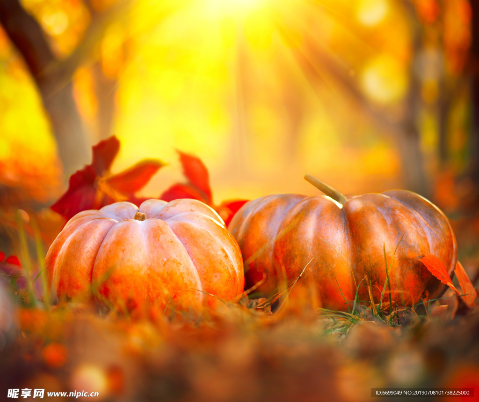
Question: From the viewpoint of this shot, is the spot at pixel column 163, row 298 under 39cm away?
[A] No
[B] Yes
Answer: [A]

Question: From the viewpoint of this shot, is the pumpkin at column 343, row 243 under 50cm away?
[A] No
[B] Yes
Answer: [A]

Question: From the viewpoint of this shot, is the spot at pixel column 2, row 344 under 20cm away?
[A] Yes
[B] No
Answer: [B]

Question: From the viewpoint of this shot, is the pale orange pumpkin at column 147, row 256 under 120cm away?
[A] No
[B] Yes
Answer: [B]

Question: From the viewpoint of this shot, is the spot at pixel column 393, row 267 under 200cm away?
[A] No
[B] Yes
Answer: [B]

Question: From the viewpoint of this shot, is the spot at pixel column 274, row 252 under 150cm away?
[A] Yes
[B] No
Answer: [A]

